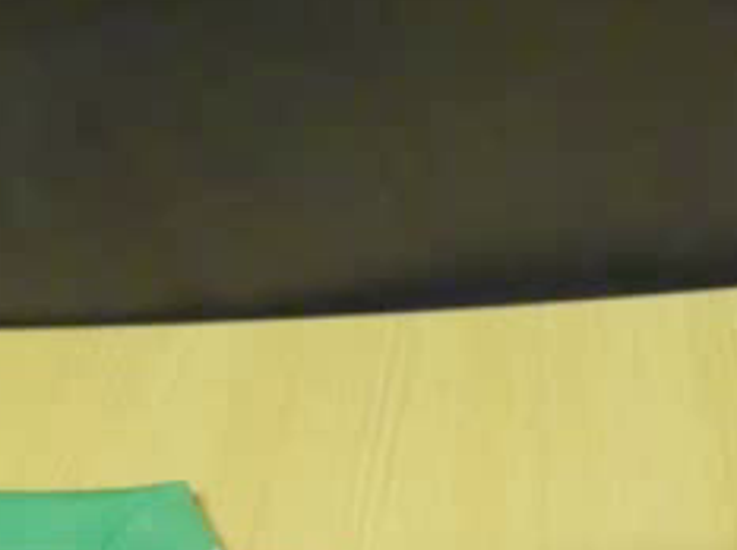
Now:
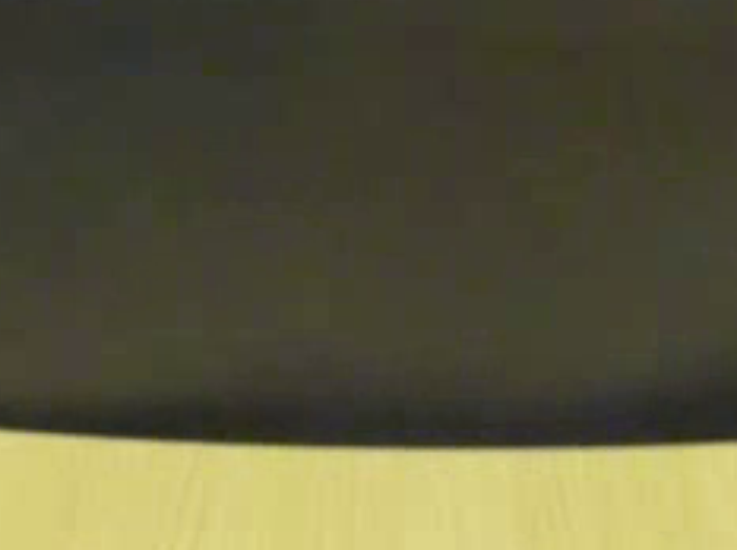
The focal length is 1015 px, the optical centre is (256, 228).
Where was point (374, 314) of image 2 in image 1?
[545, 189]
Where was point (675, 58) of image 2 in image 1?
out of view
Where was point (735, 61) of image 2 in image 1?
out of view
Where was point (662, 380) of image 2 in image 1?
out of view
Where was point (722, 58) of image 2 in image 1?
out of view
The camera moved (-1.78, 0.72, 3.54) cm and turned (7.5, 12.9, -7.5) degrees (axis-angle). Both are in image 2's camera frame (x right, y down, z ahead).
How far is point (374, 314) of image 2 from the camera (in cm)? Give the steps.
In image 1: (545, 189)
Lens distortion: too large to triangulate
Depth by eye ≈ 32.6 cm
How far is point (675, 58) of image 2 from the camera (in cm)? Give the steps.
In image 1: out of view, so can't triangulate
Depth by eye ≈ 26.3 cm
